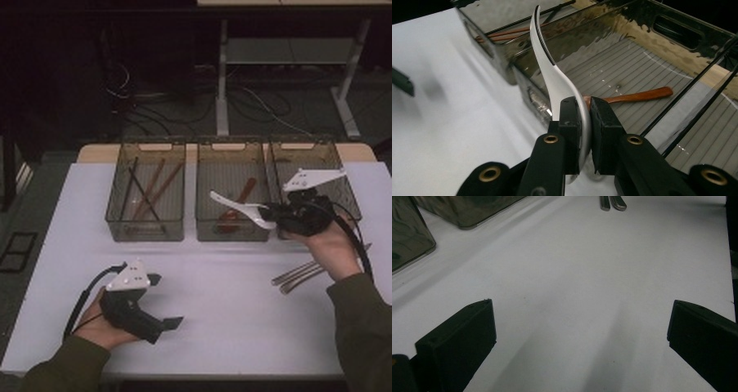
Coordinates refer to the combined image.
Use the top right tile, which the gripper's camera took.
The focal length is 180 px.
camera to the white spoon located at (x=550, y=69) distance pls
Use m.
0.125 m
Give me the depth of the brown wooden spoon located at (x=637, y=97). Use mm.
251 mm
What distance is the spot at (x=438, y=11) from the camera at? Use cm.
42.1 cm
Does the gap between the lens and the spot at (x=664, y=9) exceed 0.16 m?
Yep
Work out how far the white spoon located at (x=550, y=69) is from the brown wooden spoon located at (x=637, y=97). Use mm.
171 mm
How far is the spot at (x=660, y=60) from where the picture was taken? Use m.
0.311 m
